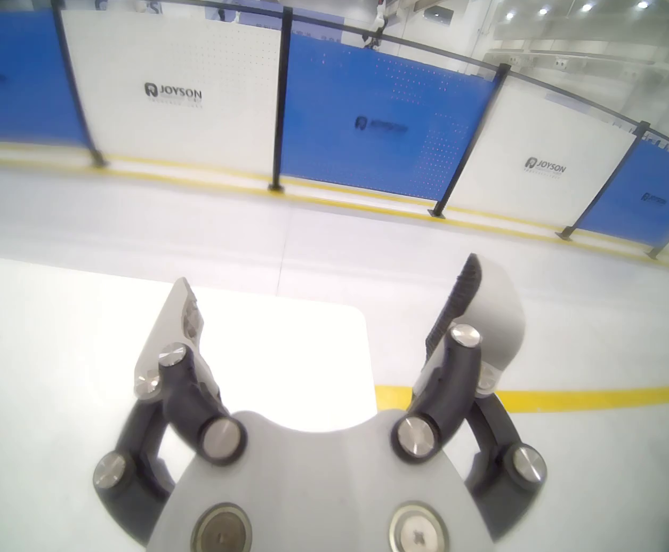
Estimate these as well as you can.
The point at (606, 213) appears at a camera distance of 90.8 in.
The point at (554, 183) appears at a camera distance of 83.0 in.
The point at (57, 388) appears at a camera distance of 12.0 in.
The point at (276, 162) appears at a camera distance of 76.3 in.
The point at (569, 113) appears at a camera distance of 68.3 in.
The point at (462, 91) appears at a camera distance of 65.1 in.
